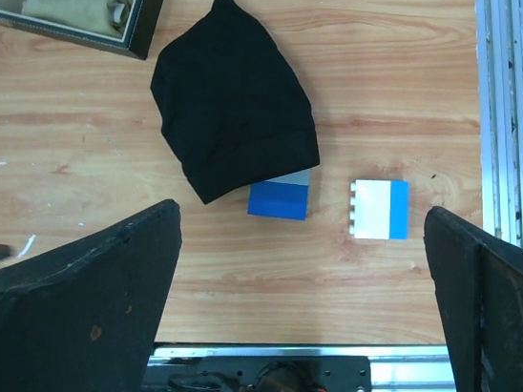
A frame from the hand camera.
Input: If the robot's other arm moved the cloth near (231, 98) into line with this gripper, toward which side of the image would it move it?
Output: right
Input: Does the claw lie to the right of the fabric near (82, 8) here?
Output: yes
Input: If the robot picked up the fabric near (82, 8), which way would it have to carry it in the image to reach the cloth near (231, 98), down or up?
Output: down
